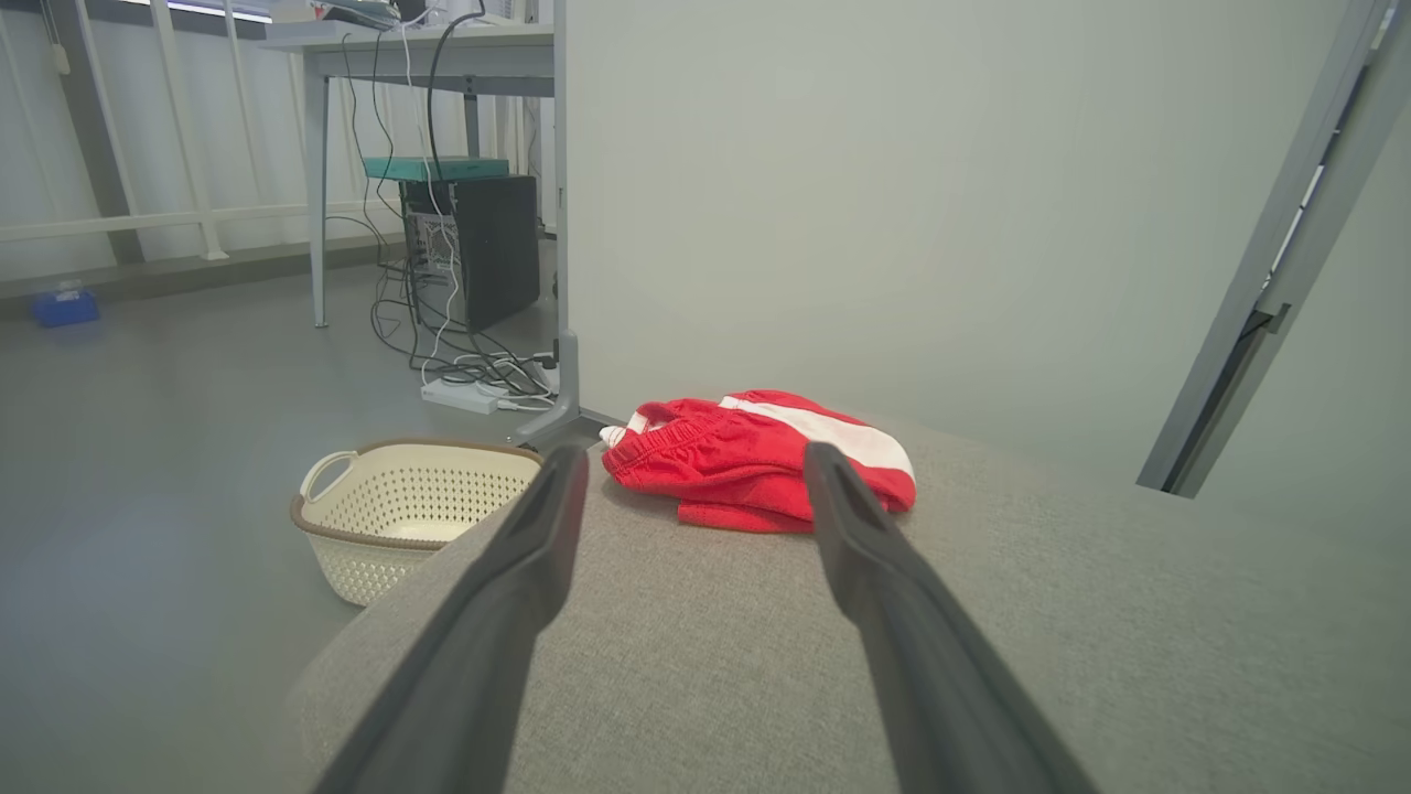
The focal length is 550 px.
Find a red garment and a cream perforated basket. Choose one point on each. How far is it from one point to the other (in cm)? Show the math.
Red garment: pixel (698, 450), depth ≈ 35.6 cm
Cream perforated basket: pixel (413, 492), depth ≈ 85.9 cm
Offset across the image ≈ 46.8 cm
Depth offset = 85.9 - 35.6 = 50.3 cm
Straight-line distance = √(offset across the image² + depth offset²) = √(46.8² + 50.3²) = 68.7 cm
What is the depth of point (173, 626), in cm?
61.0
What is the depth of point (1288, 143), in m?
0.527
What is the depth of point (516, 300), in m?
1.624
